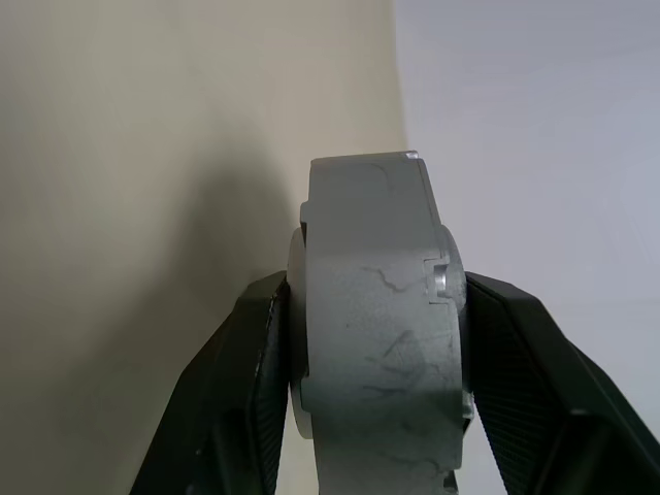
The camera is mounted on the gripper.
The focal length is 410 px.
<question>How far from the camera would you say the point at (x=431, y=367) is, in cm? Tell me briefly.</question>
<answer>Maybe 7.1 centimetres.</answer>
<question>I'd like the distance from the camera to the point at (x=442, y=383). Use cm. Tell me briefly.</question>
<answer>Around 7.1 centimetres.</answer>
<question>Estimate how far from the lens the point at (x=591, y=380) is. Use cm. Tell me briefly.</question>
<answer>Somewhere near 6.1 centimetres.</answer>
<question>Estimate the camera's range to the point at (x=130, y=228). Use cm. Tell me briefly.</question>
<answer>Around 8.6 centimetres.</answer>
